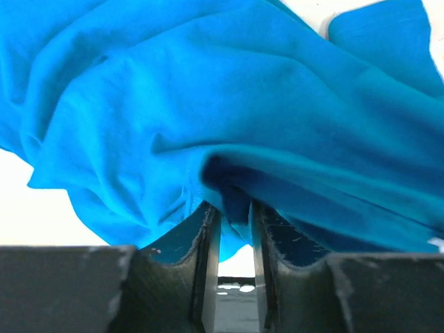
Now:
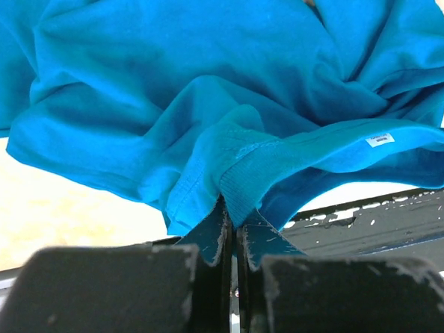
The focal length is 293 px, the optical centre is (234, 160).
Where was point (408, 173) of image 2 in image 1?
hidden
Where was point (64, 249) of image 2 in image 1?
on the gripper
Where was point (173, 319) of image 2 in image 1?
on the gripper
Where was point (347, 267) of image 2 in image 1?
on the gripper
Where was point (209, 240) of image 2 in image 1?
on the gripper
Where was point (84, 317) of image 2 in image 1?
on the gripper
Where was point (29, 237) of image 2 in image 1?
out of view
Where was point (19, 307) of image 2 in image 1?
on the gripper
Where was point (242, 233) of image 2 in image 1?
on the gripper
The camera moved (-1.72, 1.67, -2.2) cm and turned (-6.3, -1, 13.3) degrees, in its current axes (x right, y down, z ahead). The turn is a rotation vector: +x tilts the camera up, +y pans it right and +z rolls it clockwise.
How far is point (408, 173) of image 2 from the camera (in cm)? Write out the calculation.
In image 1: hidden, so can't triangulate
Estimated depth ≈ 23.7 cm
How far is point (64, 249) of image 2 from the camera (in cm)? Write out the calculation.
In image 1: it moves with the camera, so can't triangulate
Estimated depth ≈ 3.5 cm
